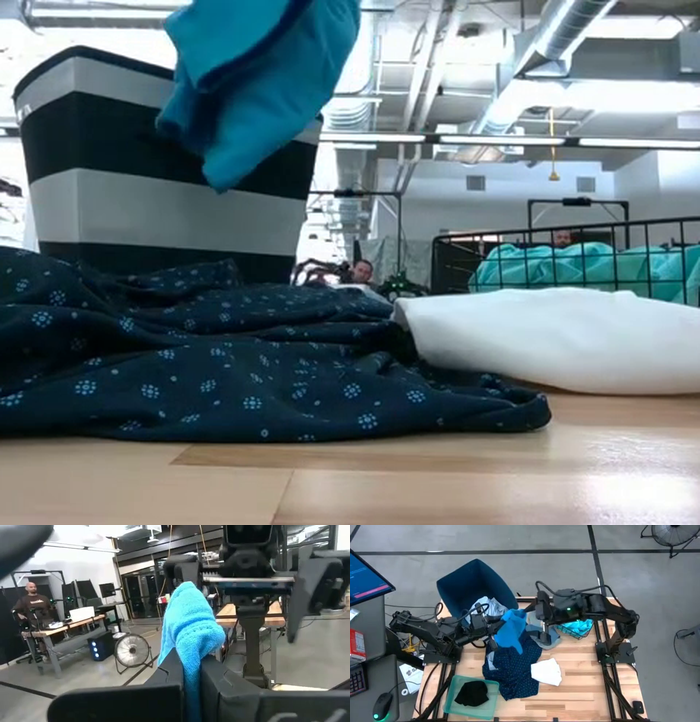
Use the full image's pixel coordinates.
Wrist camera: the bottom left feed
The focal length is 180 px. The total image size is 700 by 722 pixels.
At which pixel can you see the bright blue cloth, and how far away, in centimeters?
(190, 653), 8.4 centimeters

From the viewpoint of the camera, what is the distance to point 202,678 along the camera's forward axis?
80mm

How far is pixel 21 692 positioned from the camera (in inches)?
107.30

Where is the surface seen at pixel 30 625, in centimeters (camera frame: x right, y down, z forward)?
(-261.4, 0.3, 313.9)

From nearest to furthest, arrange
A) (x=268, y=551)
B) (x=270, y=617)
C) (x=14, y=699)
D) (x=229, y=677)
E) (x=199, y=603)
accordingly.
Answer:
(x=229, y=677) → (x=199, y=603) → (x=268, y=551) → (x=270, y=617) → (x=14, y=699)

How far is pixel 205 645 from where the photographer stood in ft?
0.29

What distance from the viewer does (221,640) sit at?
0.09 meters

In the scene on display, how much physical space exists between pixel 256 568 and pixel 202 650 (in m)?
0.13

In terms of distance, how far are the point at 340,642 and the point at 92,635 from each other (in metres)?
4.27

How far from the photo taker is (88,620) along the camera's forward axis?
11.159 feet

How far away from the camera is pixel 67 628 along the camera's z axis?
3.05 metres

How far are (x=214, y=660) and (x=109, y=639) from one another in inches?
148.19

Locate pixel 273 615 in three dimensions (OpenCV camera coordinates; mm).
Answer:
(988, -104, 1792)

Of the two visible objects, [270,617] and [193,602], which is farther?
[270,617]

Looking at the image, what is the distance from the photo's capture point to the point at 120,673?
9.216 ft

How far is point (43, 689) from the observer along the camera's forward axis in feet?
8.84

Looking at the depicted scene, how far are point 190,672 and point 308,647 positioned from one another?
327.1cm

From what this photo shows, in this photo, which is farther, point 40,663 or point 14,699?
point 40,663
